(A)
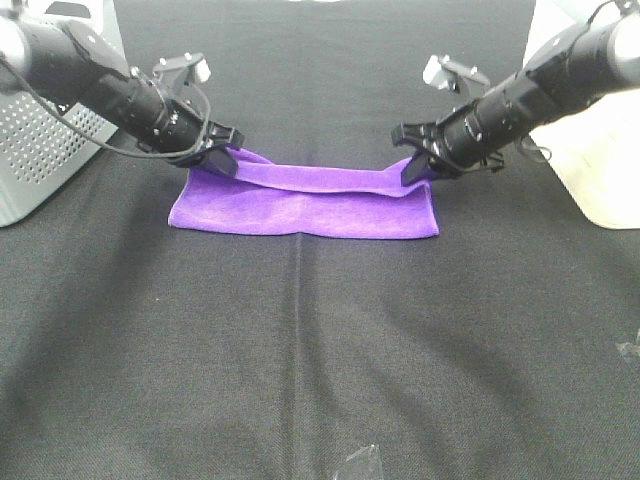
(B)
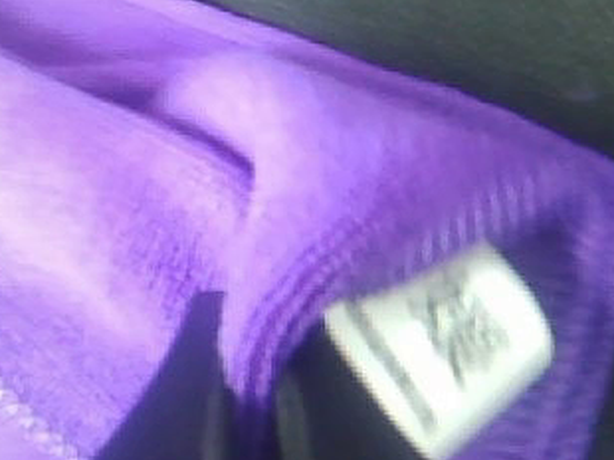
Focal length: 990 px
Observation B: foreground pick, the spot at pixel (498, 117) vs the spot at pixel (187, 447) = spot at pixel (187, 447)
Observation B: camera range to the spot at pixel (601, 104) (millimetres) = 144
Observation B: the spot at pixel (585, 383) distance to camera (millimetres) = 145
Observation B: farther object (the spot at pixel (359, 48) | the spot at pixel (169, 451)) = spot at pixel (359, 48)
